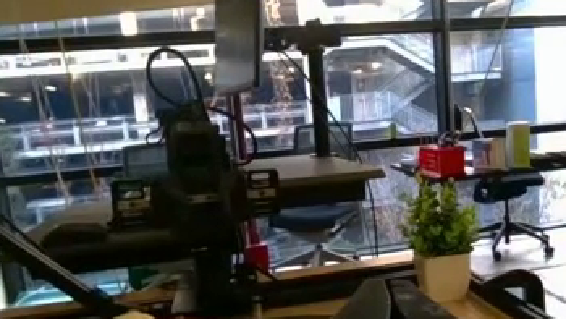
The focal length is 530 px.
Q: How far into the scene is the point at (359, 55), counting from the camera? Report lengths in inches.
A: 133.6 in, roughly.
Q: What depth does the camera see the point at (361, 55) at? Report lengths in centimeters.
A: I'd say 339.4 cm.
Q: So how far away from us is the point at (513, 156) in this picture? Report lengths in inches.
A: Its depth is about 93.7 in.
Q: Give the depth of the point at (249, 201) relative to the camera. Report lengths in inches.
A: Roughly 24.5 in.
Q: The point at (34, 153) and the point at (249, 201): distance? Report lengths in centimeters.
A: roughly 295.5 cm
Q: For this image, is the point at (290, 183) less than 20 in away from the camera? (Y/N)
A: N.
